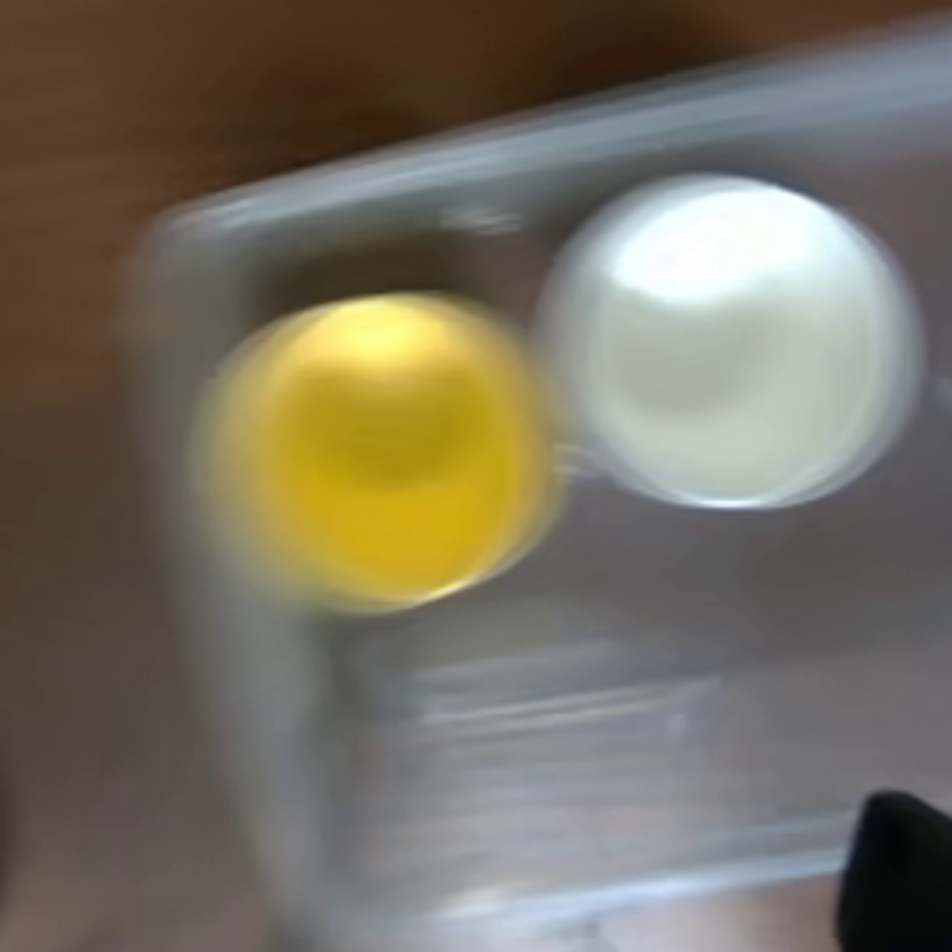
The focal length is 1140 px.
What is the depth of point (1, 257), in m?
0.368
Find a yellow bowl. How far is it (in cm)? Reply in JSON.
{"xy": [379, 453], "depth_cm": 28.3}
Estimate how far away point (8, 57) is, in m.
0.360
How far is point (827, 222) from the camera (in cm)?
26.2
